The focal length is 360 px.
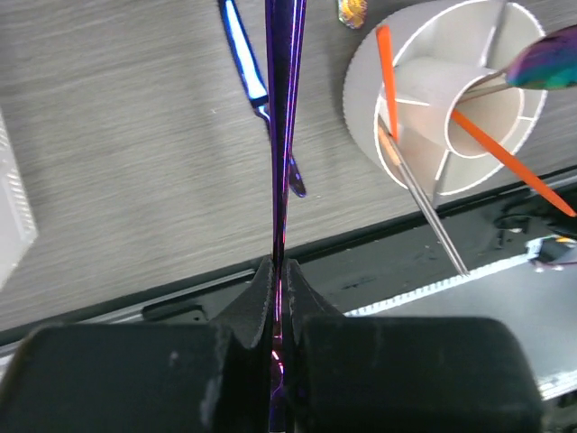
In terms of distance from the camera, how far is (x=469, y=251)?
49.2 cm

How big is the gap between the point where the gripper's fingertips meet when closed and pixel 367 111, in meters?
0.17

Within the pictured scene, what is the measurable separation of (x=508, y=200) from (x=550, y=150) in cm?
7.8

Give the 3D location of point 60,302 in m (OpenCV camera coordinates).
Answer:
(-0.251, 0.093, 0.386)

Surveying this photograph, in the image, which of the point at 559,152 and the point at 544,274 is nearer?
the point at 559,152

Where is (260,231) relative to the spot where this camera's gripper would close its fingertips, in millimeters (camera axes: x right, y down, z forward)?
(-30, -4, 252)

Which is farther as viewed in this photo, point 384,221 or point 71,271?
point 384,221

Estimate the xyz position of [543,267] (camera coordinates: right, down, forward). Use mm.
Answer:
(399, 77, 550)

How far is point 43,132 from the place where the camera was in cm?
30.0

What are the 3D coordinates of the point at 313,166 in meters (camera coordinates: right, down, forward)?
(0.025, -0.055, 0.376)

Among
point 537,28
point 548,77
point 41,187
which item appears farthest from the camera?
point 41,187

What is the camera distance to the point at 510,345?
33 millimetres

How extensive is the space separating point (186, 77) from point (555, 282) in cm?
64.1

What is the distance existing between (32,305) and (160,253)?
0.15 m

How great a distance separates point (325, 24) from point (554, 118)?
31.0cm

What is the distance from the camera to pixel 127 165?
0.33 metres

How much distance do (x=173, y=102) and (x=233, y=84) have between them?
0.184ft

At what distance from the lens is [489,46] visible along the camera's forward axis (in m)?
0.28

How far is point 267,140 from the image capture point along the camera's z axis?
13.80 inches

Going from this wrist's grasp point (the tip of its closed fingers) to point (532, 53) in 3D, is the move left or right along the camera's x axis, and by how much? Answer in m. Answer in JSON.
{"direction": "right", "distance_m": 0.129}

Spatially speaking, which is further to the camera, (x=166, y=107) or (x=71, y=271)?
(x=71, y=271)

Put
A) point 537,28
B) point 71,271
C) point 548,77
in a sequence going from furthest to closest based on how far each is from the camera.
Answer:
point 71,271 → point 537,28 → point 548,77

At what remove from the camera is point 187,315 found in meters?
0.43

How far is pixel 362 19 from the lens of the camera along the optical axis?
31.3 centimetres

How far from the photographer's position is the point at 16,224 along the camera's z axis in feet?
0.99

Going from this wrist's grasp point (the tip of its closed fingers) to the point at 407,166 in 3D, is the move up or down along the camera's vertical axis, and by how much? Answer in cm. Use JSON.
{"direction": "up", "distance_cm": 6.0}

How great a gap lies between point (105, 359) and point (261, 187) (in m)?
0.35
